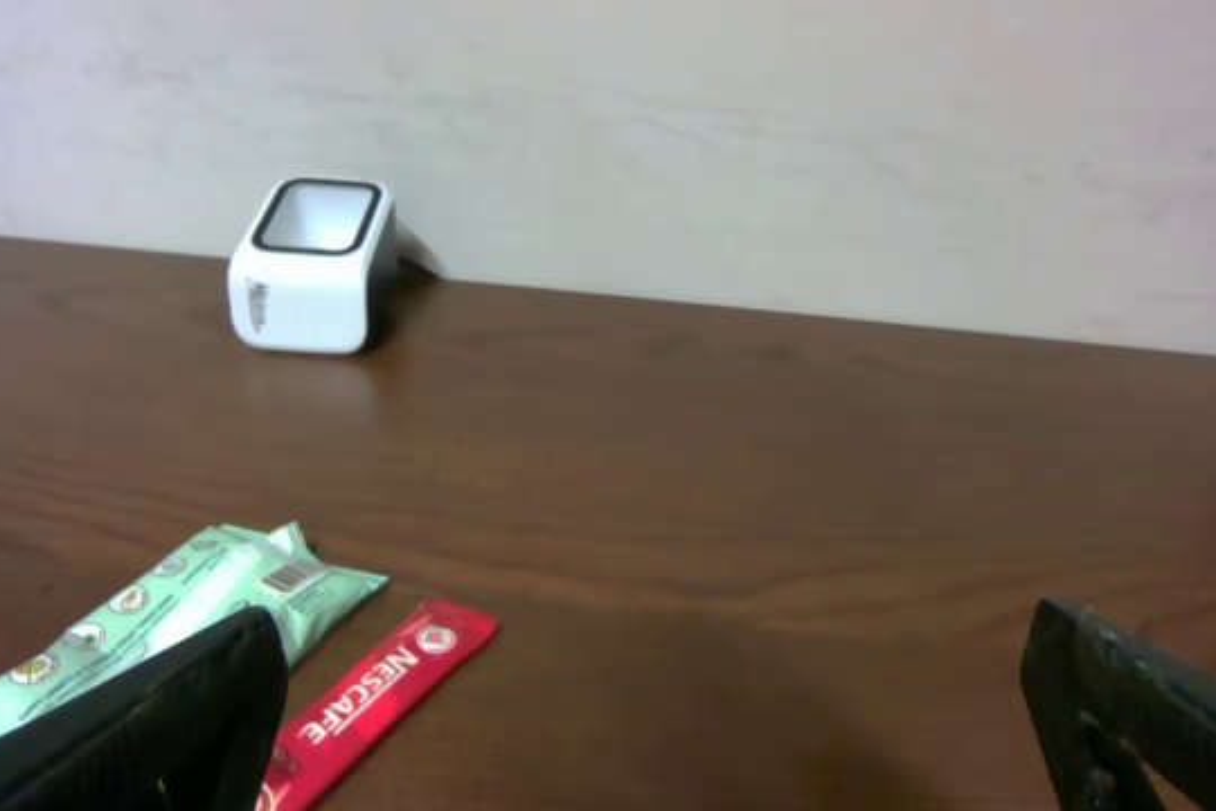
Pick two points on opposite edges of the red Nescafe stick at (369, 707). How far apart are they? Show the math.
Actual size ≈ 2.4 cm
Endpoints: (343, 680), (388, 728)
Size in pixels = √((388 - 343)² + (728 - 680)²) = 66 px
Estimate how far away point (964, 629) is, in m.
0.329
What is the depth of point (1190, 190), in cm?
53.0
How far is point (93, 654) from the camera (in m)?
0.252
